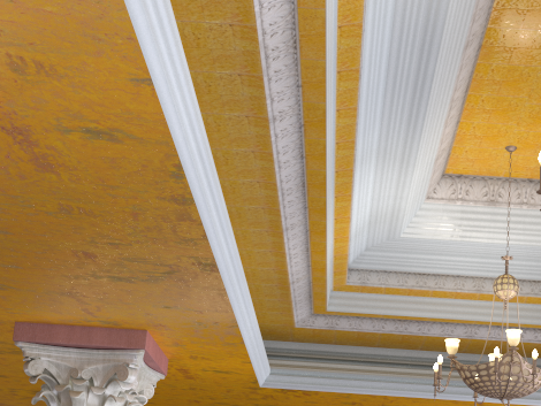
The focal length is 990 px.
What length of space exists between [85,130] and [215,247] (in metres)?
1.55

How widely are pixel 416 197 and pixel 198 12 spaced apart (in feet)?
13.4

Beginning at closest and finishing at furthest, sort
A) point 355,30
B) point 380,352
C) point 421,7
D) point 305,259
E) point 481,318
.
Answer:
point 355,30, point 421,7, point 305,259, point 481,318, point 380,352

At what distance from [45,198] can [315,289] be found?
3.80 meters

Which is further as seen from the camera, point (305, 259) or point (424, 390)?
point (424, 390)

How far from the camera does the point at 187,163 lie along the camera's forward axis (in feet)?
15.3

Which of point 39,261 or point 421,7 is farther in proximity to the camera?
point 39,261

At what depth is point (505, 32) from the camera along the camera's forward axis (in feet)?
21.5

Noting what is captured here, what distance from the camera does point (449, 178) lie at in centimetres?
866

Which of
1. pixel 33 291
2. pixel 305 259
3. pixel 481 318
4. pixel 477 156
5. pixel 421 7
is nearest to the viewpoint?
pixel 421 7

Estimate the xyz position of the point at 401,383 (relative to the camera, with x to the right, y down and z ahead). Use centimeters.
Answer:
(127, 175, 940)

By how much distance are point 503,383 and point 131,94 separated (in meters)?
4.21

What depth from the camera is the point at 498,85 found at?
717 cm

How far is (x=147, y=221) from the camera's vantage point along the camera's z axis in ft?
17.7

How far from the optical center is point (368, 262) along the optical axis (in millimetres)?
9149

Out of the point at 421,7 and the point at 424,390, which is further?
the point at 424,390

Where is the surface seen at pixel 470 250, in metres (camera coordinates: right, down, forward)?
(1.81, 0.43, 8.93)

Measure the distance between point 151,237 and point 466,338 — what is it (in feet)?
15.3

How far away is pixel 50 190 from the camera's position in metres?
5.10

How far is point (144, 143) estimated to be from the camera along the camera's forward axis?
4468 millimetres

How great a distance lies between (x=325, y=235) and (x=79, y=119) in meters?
3.27

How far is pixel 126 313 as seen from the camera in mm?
7300

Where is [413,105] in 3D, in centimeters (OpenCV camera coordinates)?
(93, -61, 651)
